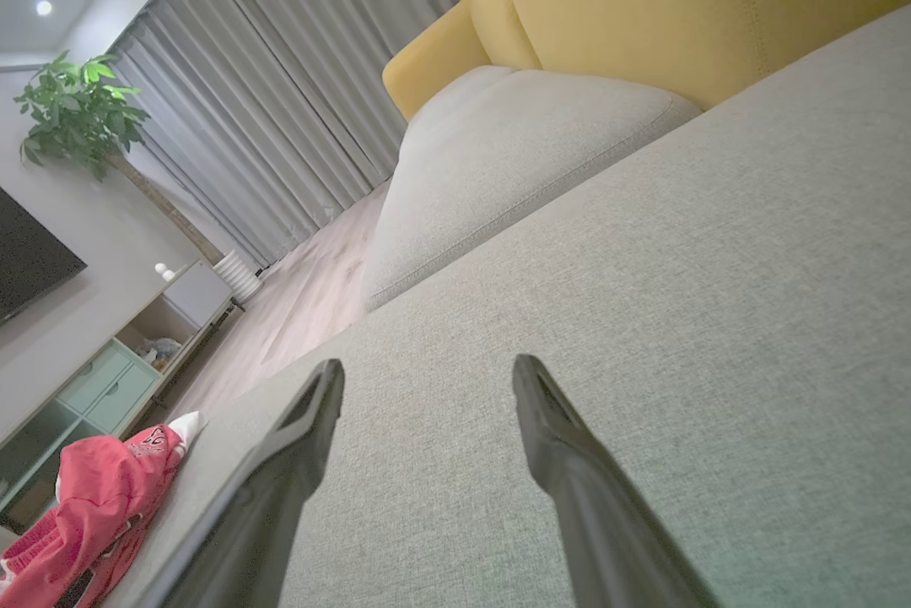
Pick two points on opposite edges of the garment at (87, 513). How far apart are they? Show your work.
Physical size ≈ 9.1 cm
Edge pixels: (57, 494), (140, 546)
Size in the image = √((140 - 57)² + (546 - 494)²) = 98 px
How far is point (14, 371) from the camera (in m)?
2.03
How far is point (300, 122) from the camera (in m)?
3.42
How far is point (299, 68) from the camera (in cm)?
321.7
